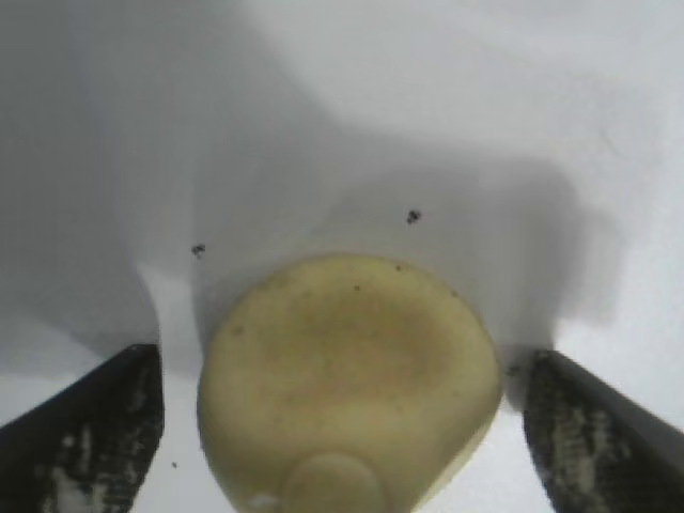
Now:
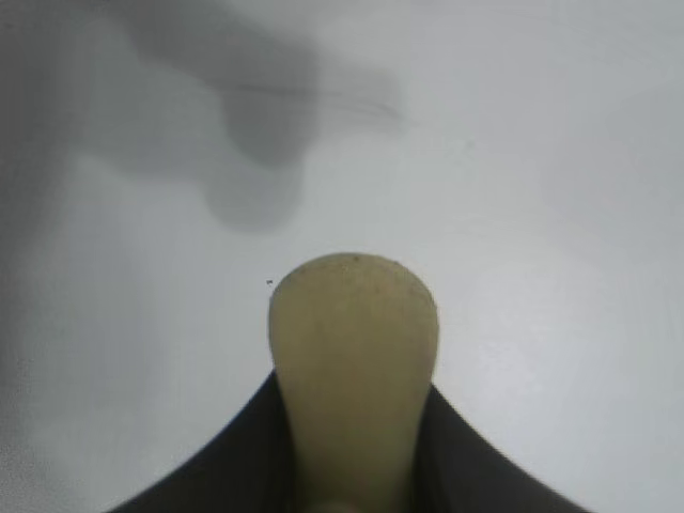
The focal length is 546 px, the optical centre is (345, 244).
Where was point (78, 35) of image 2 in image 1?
out of view
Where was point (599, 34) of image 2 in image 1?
out of view
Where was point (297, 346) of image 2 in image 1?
moved
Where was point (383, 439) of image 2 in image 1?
moved
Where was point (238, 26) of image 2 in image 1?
out of view
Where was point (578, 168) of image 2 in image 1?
out of view
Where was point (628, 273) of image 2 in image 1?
out of view
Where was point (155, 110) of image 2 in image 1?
out of view
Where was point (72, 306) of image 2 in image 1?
out of view
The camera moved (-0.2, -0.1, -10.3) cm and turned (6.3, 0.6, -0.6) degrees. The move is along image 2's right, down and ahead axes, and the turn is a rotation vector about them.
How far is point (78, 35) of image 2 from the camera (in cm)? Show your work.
In image 1: out of view, so can't triangulate
Estimated depth ~ 20.1 cm
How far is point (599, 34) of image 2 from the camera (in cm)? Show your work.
In image 1: out of view, so can't triangulate
Estimated depth ~ 19.9 cm
